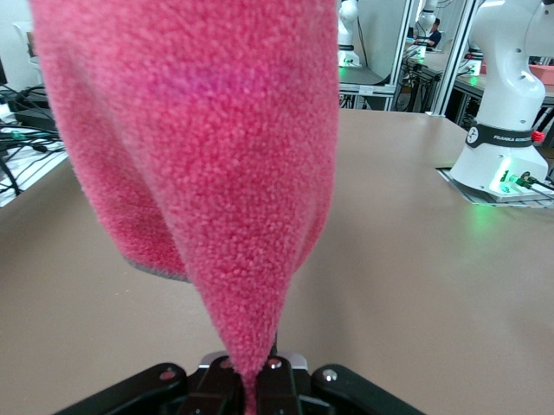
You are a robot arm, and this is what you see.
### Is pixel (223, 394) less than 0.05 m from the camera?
no

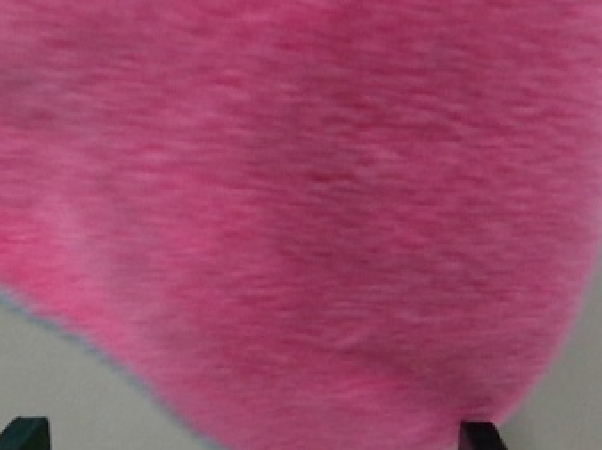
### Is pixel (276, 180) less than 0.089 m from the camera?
no

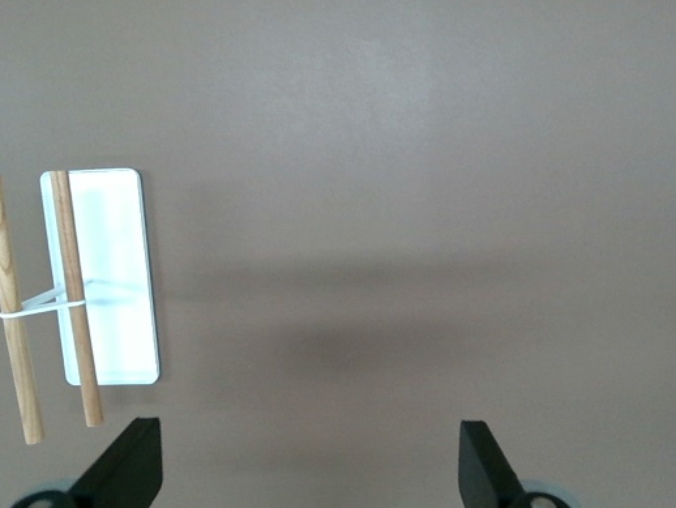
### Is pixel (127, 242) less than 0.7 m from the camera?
yes

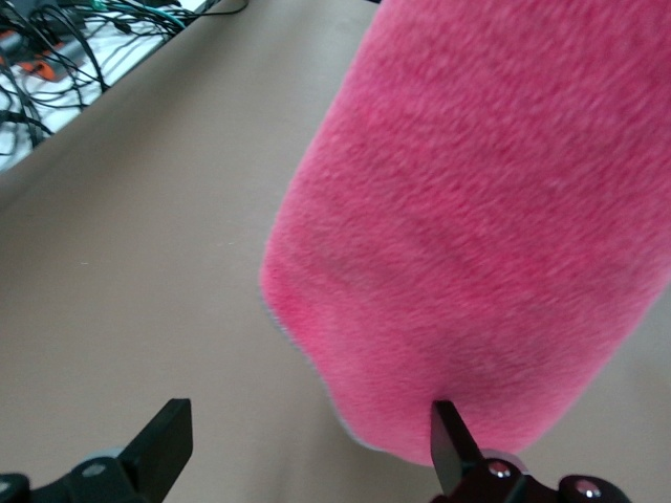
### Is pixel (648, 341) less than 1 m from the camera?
yes

